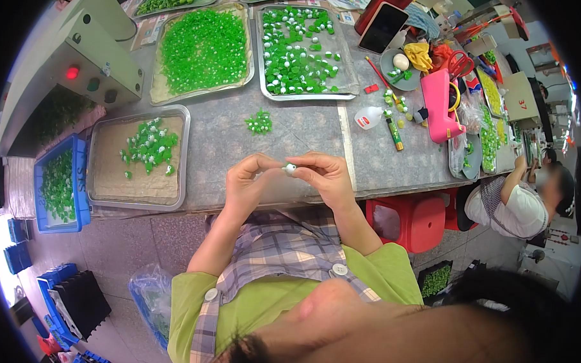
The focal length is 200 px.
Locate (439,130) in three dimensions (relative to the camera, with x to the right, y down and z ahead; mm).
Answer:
(398, -143, 405)

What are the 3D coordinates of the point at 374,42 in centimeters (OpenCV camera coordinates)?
(24.3, -40.6, 42.9)

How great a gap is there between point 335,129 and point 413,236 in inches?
27.48

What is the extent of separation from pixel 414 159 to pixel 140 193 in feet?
2.10

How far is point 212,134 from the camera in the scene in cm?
35.6

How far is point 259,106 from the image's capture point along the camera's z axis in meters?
0.37

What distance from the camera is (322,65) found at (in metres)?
0.38

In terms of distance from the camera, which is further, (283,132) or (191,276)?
(283,132)

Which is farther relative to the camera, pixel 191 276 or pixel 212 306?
pixel 191 276

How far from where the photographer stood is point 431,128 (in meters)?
0.43

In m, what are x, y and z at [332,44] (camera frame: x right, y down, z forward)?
(0.105, -0.341, 0.395)

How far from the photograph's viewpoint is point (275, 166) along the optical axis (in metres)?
0.27

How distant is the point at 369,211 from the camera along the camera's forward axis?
1.03m

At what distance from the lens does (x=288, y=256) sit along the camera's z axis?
298mm

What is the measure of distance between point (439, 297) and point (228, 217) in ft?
6.55

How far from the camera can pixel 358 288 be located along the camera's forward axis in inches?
8.94

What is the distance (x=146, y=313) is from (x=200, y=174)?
1233mm

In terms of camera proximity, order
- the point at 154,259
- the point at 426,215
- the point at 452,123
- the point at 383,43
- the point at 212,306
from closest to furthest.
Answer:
1. the point at 212,306
2. the point at 452,123
3. the point at 383,43
4. the point at 426,215
5. the point at 154,259

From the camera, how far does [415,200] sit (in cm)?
75.3

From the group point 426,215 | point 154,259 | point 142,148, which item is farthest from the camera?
point 154,259

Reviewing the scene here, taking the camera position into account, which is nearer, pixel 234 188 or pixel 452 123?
pixel 234 188

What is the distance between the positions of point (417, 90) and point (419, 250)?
2.393 ft

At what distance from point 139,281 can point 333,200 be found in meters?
1.22
